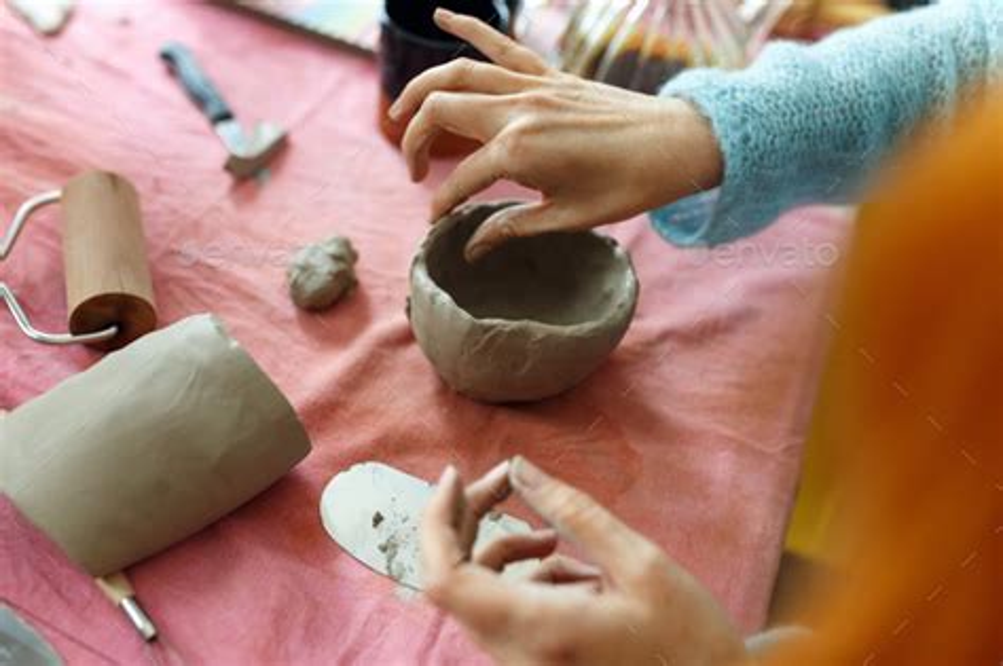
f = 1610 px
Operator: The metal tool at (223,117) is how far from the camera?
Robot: The depth is 39 in.
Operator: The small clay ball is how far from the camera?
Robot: The depth is 34 in.
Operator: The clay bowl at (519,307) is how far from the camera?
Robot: The depth is 34 in.
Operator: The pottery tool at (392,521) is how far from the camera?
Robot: The depth is 30 in.
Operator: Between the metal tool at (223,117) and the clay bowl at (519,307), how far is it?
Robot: It's about 10 in.
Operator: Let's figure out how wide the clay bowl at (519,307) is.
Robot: 4 in
